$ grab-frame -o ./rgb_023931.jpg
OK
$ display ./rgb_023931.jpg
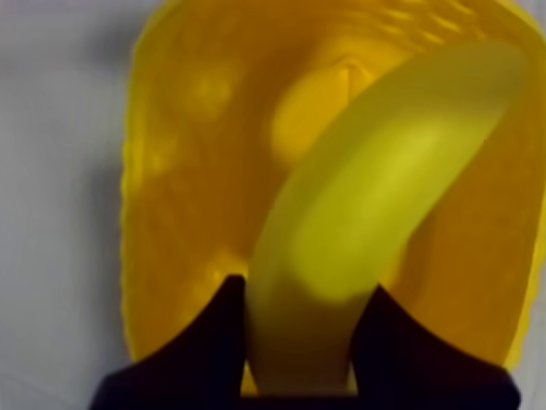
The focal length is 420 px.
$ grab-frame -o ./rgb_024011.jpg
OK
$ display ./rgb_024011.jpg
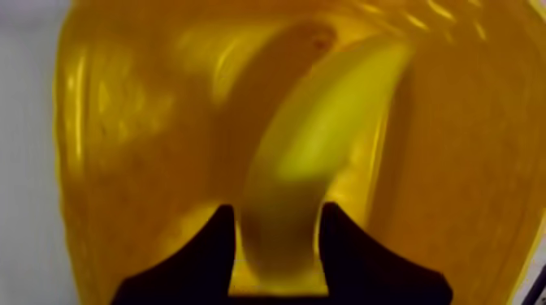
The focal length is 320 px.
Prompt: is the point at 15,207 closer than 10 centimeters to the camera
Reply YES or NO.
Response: NO

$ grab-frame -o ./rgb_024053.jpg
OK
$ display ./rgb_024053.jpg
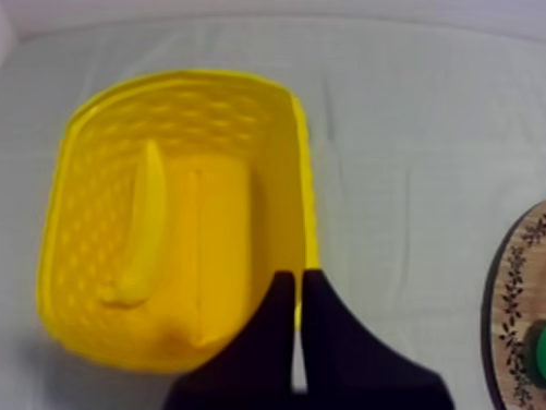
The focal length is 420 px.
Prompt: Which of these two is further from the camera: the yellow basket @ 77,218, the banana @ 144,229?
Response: the banana

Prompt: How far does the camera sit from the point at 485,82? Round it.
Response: 49 centimeters

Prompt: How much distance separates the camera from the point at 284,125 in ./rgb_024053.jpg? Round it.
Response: 32 centimeters

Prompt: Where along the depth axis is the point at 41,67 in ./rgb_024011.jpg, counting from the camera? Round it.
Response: 19 centimeters

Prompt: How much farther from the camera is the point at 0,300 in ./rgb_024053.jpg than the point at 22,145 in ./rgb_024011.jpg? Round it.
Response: 15 centimeters

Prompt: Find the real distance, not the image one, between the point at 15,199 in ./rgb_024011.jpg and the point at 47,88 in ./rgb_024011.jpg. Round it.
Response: 12 centimeters

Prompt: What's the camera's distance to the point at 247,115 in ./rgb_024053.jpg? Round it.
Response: 36 centimeters

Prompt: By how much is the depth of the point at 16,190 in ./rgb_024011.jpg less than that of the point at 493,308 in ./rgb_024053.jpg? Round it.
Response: 13 centimeters

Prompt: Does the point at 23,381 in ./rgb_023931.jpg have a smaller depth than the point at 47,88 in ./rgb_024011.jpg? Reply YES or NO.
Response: NO

